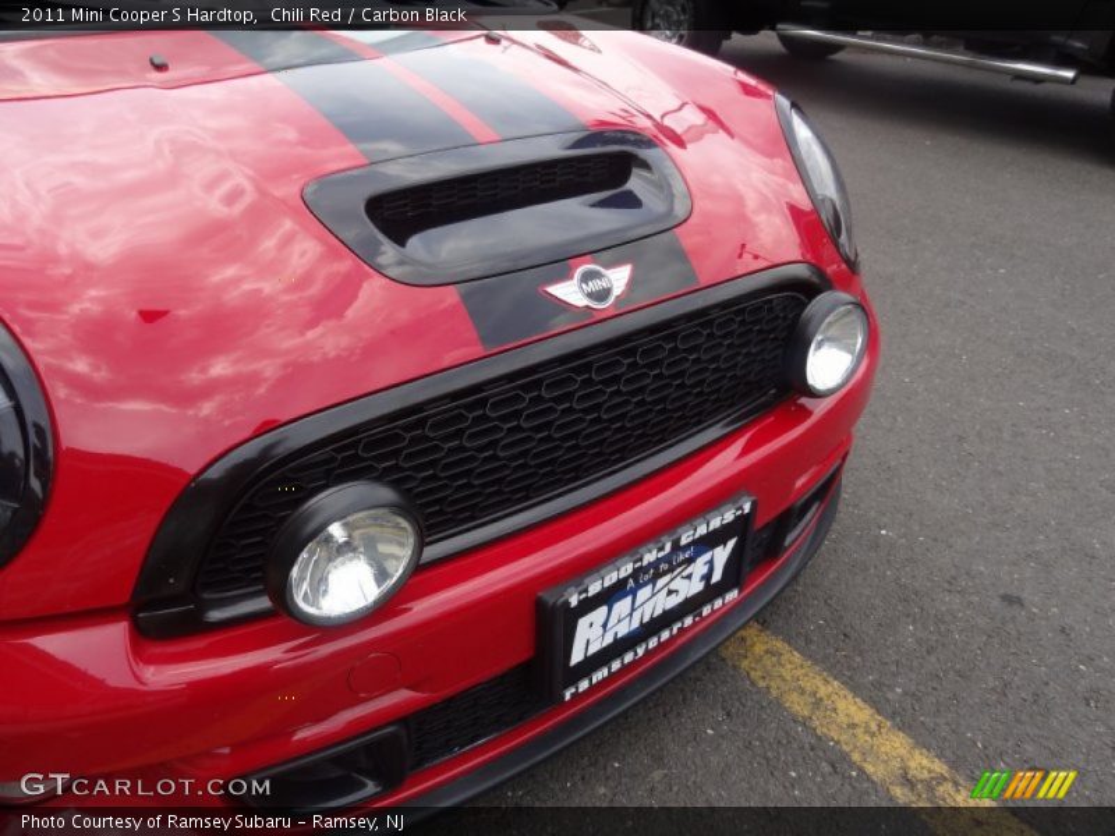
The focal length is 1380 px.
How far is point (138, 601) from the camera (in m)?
1.302
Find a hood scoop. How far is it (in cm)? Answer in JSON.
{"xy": [502, 204], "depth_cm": 153.9}
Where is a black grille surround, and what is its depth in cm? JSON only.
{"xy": [487, 438], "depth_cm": 143.9}
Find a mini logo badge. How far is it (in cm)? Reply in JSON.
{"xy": [593, 286], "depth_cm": 149.3}
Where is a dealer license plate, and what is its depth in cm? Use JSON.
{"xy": [639, 601], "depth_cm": 156.5}
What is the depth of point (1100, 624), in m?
2.025
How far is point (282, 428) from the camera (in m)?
1.312
